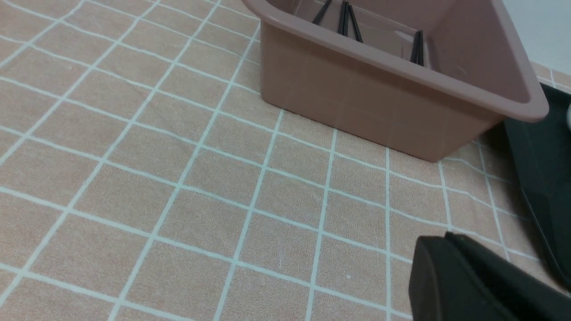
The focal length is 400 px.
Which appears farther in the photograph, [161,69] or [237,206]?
[161,69]

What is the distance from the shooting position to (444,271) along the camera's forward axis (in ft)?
0.315

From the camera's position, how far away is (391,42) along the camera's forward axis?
470mm

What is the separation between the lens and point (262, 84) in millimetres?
310

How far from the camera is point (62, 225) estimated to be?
21.3cm

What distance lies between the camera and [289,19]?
252 mm

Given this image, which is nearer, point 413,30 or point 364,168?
point 364,168

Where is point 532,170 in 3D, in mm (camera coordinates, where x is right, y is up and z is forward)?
(200, -4, 331)

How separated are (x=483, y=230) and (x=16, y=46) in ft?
1.207

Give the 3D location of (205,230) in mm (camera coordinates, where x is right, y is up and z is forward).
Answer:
(-48, -38, 237)

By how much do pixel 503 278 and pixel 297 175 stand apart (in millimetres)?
198

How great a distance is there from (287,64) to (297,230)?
0.116 meters

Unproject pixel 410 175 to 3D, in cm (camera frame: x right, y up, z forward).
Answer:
(9.9, -0.8, 32.5)

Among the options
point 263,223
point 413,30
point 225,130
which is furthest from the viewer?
point 413,30

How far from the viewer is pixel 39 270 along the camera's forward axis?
0.195m

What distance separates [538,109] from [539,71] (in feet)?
1.096

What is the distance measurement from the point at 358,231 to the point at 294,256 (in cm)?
5.3

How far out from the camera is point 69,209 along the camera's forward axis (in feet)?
0.722

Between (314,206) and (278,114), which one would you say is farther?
(278,114)

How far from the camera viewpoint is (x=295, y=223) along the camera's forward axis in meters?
0.259

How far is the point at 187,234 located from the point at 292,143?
0.369 ft

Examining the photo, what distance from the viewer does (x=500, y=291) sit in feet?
0.294

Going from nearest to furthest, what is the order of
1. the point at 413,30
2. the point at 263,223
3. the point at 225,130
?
the point at 263,223, the point at 225,130, the point at 413,30
